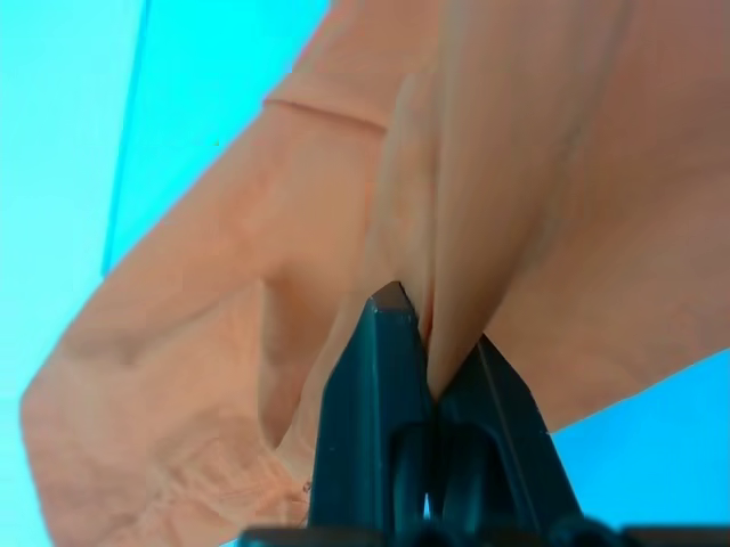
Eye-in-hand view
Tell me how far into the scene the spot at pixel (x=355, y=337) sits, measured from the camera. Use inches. 2.9
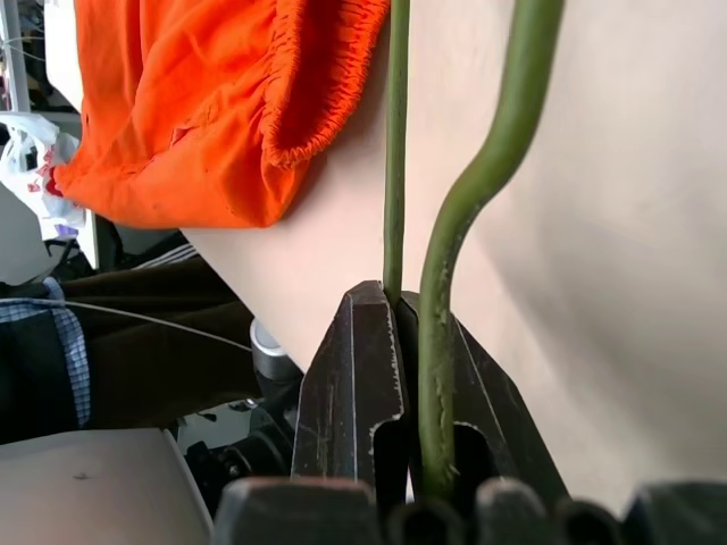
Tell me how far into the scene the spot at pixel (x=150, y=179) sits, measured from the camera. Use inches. 10.4
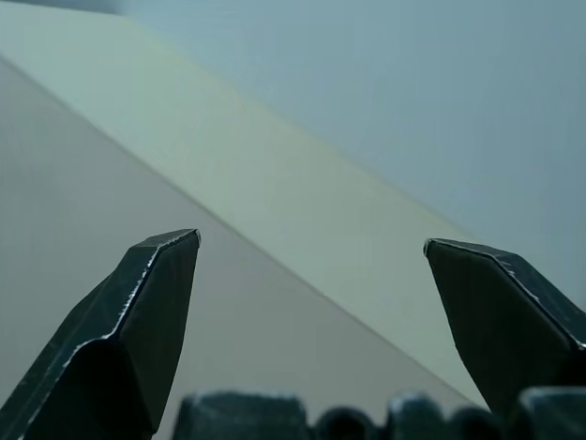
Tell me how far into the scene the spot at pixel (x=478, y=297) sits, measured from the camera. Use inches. 3.1
